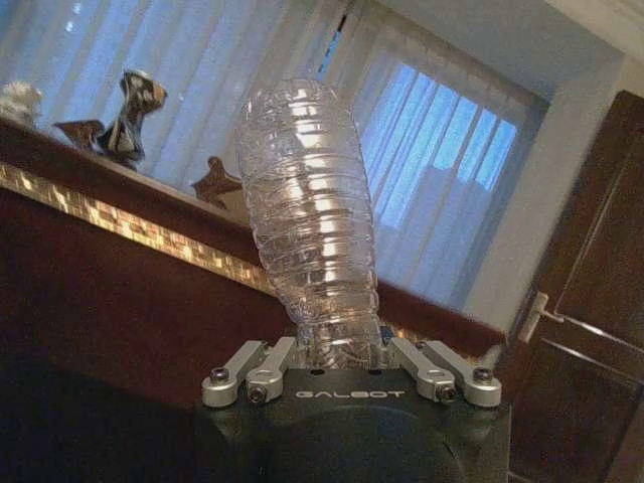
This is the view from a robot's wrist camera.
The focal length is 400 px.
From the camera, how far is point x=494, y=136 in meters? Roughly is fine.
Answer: around 2.5m
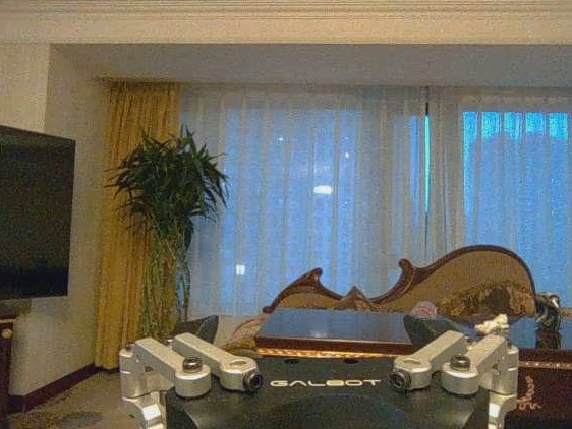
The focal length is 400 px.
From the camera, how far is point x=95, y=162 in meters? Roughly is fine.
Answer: around 3.1m
